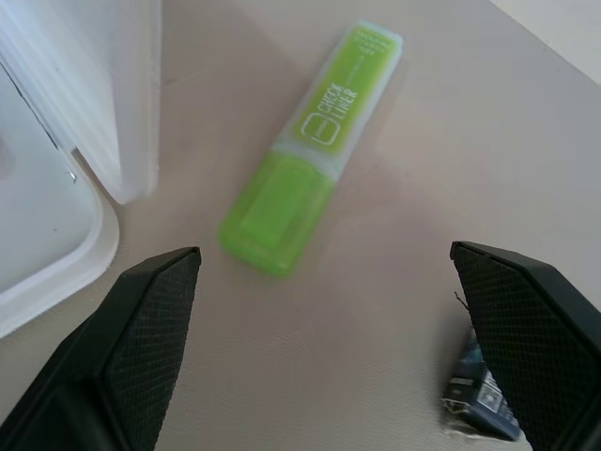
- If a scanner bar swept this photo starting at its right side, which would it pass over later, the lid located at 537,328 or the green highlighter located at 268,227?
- the green highlighter
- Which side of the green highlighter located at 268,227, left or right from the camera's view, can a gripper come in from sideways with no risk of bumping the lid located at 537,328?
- left
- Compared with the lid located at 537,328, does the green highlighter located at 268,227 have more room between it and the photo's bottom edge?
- yes
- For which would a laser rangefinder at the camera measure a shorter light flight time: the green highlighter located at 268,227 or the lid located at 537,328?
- the lid
